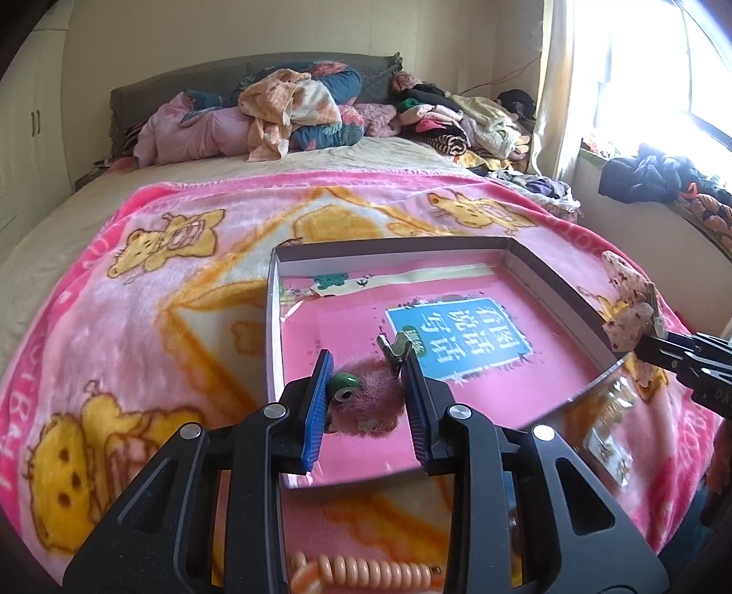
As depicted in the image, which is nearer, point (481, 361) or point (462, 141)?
point (481, 361)

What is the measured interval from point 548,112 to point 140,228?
6.820ft

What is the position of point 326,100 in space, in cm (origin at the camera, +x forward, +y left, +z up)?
(93.8, 15.6, 76.7)

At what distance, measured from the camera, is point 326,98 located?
939 mm

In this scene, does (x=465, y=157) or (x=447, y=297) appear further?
(x=465, y=157)

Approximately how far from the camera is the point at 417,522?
11.9cm

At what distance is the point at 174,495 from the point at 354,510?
12.2cm

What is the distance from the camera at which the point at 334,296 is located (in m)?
0.27

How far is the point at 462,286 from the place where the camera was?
11.96 inches

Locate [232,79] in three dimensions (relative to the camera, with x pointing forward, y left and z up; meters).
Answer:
(1.300, 0.870, 1.382)

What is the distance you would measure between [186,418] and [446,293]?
26.4cm

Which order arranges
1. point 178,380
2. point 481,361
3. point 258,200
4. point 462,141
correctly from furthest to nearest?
1. point 462,141
2. point 258,200
3. point 481,361
4. point 178,380

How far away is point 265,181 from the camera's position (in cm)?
55.1

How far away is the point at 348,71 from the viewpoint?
1058mm

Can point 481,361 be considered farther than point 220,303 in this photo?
No

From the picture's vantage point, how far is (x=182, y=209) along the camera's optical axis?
1.454 feet

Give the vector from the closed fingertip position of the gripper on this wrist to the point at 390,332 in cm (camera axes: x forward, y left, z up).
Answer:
(10.5, -2.2, 0.0)

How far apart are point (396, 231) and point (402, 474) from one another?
351 mm

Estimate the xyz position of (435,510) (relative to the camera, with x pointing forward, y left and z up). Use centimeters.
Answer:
(12.5, -4.1, -12.9)

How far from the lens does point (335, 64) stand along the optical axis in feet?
3.44

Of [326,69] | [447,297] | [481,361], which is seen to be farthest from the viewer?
[326,69]

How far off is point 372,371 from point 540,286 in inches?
11.24

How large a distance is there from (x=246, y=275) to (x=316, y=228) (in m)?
0.14

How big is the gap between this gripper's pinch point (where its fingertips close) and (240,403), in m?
0.11

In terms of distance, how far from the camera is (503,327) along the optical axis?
249 millimetres

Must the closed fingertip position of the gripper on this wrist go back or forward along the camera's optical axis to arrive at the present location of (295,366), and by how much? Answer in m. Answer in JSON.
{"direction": "forward", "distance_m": 0.073}

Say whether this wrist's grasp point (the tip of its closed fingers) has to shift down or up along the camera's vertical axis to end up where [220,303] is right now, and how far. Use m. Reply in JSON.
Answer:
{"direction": "up", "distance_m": 0.022}
